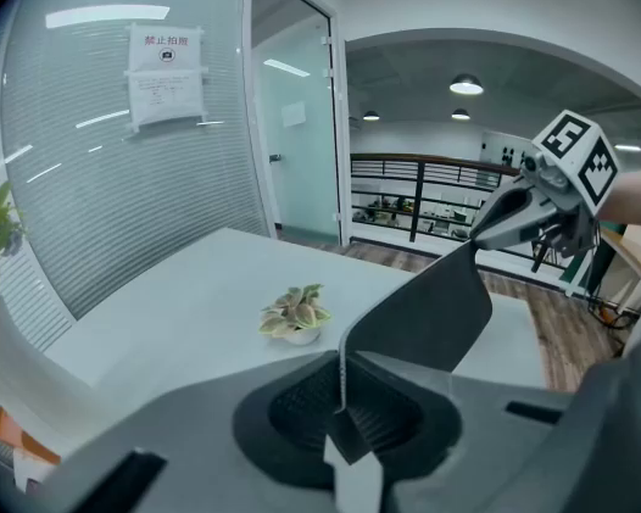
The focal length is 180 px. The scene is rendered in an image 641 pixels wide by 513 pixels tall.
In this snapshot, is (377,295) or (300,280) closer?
(377,295)

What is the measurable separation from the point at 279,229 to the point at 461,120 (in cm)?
573.1

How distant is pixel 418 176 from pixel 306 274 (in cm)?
165.8

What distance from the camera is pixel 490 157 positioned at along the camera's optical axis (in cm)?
364.3

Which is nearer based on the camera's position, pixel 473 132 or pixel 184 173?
pixel 184 173

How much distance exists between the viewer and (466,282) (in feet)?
0.554

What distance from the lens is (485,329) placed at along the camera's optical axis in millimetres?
217

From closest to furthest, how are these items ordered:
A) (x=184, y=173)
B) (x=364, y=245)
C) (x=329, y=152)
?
1. (x=184, y=173)
2. (x=329, y=152)
3. (x=364, y=245)

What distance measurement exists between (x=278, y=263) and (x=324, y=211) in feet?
5.526

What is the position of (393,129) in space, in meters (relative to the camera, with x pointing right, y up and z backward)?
(2.141, 3.957, -4.774)

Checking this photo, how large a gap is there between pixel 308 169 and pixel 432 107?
500.5 centimetres

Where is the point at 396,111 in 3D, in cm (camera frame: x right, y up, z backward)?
(216.4, 440.2, -441.4)

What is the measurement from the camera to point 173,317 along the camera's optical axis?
1.080ft

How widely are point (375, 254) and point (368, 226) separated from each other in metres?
0.524

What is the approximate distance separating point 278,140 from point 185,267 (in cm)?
198.1

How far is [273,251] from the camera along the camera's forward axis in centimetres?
51.9

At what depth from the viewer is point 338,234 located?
2.106 metres

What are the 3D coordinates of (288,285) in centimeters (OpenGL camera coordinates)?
(-6.8, -6.1, -38.3)

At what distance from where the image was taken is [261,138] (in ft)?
6.693

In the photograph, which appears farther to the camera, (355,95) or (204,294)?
(355,95)

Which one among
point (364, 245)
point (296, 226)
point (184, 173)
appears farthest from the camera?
point (296, 226)

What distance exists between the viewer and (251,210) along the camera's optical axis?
106.4cm

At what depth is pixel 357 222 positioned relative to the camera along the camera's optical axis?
2368 millimetres
